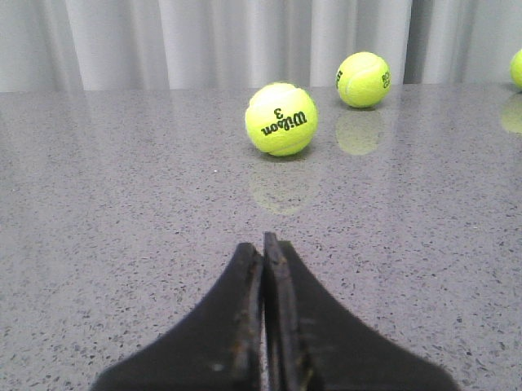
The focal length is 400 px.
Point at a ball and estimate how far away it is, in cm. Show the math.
Position in the image: (281, 112)
Endpoints: (248, 106), (315, 132)
Size in the image = √((315 − 248)² + (132 − 106)²) = 72 px
True size ≈ 6.7 cm
Distance from the camera = focal length × true size / size in the image = 400 × 6.7 / 72 = 37.2 cm
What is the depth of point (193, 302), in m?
0.215
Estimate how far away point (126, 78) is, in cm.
68.1
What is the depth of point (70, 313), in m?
0.213
